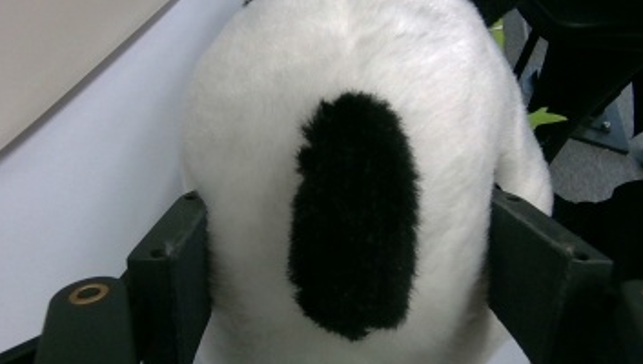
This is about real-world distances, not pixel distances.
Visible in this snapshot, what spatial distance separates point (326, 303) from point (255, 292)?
17 millimetres

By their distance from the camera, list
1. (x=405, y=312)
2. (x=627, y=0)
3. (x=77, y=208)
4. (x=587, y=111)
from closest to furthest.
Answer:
(x=405, y=312)
(x=77, y=208)
(x=627, y=0)
(x=587, y=111)

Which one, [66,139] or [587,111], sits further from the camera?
[587,111]

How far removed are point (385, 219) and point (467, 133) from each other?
25 mm

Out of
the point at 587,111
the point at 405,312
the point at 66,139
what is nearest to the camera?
the point at 405,312

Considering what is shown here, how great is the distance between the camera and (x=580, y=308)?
0.068 metres

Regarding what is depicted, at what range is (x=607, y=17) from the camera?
1.132 feet

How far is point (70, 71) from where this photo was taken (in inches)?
8.85

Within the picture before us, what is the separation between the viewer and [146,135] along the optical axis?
23.2cm

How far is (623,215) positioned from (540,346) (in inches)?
14.93

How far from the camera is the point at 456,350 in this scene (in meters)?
0.090

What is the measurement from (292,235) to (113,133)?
0.627 feet

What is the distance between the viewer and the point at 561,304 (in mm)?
68

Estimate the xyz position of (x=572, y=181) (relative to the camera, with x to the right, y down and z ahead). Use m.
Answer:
(0.824, -0.002, 1.310)

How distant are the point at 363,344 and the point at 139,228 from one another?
0.155 metres

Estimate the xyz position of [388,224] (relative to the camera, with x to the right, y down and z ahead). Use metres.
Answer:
(0.013, 0.008, 0.076)

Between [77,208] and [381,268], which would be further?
[77,208]

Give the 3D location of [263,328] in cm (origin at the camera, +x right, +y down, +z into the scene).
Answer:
(-1.3, 3.3, 8.9)

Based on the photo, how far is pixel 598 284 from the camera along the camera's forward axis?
0.067 meters

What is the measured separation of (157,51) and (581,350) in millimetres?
282

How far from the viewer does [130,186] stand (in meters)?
0.212

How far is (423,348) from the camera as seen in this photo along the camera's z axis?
8.7 centimetres

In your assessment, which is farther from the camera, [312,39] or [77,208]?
[77,208]
